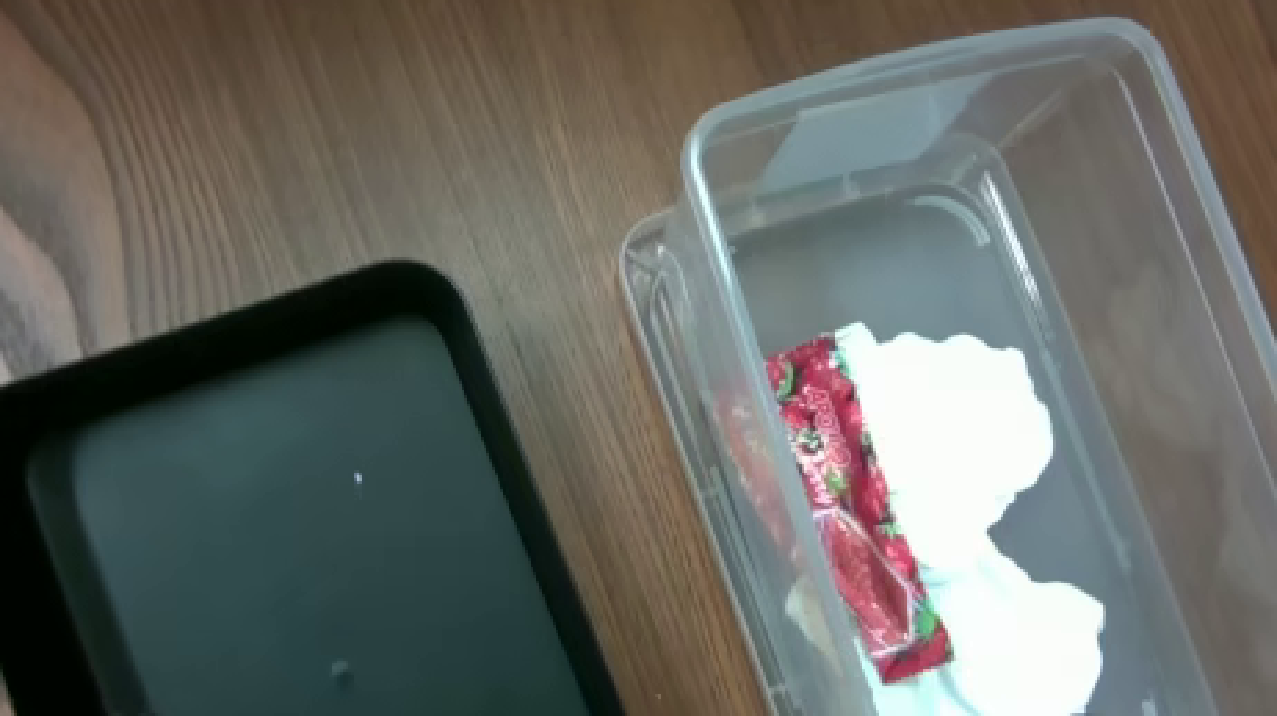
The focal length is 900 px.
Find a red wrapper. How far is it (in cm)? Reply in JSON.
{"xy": [874, 568], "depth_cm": 34.5}
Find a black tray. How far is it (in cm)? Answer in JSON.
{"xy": [252, 529], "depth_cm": 34.8}
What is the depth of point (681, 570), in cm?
37.4
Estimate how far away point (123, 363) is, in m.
0.332
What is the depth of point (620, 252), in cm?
38.7
